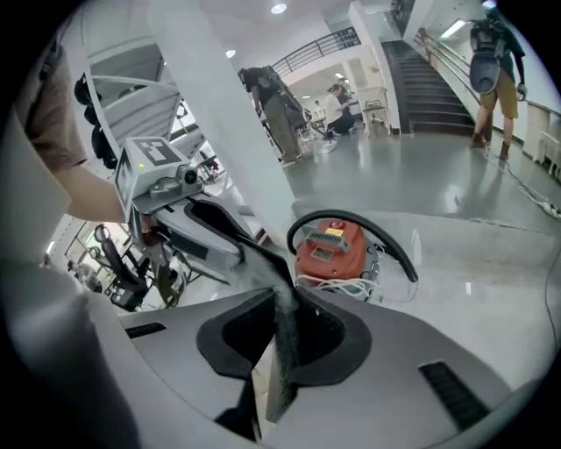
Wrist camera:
Operator: Depth check: which is nearer the camera, the point at (373, 191) or the point at (378, 230)?
Robot: point at (378, 230)
Operator: Does this frame include the vacuum cleaner?
Robot: yes
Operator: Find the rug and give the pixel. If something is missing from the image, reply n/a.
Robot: n/a
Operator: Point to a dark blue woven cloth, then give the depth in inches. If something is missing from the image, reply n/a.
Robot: n/a
